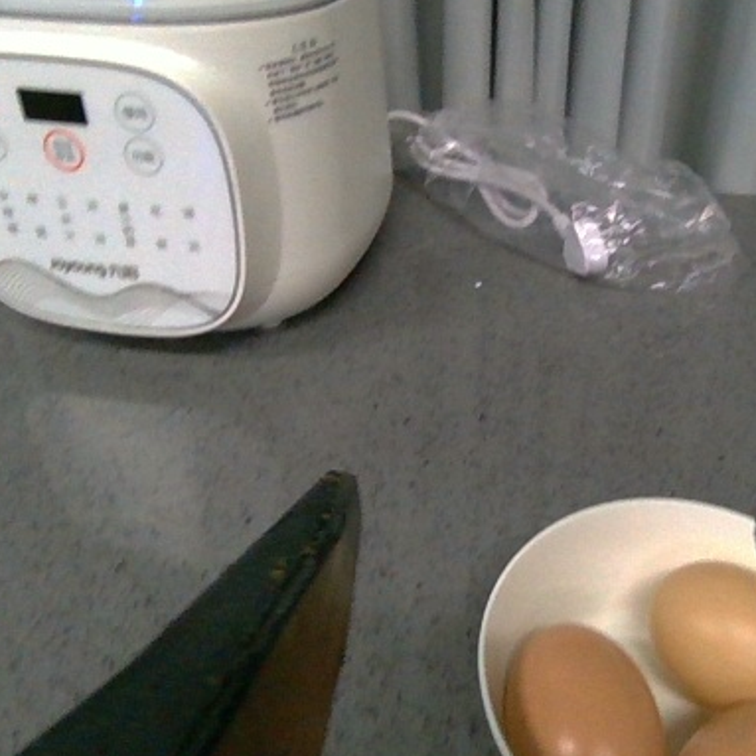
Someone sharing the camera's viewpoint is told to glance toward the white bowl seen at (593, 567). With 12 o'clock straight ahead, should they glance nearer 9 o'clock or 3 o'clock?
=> 3 o'clock
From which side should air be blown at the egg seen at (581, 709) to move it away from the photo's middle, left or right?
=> Left
